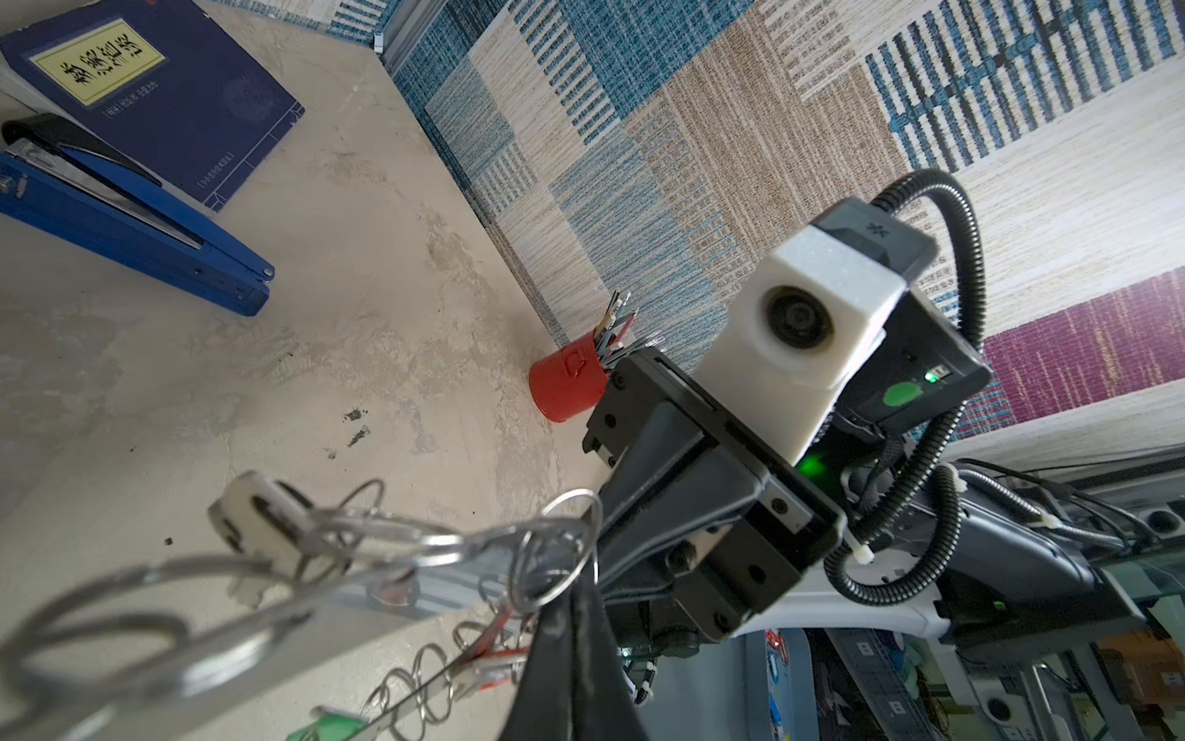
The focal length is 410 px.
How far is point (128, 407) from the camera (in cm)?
25.7
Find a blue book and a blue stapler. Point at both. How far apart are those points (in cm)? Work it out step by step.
Blue book: at (133, 65), depth: about 32.4 cm
Blue stapler: at (76, 189), depth: about 25.5 cm
Difference in the image plane: about 12.3 cm
Depth difference = 32.4 - 25.5 = 6.9 cm
Distance = sqrt(difference in the image plane^2 + depth difference^2) = sqrt(12.3^2 + 6.9^2) = 14.1 cm
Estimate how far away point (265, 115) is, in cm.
40.9
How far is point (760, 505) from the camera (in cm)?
15.8
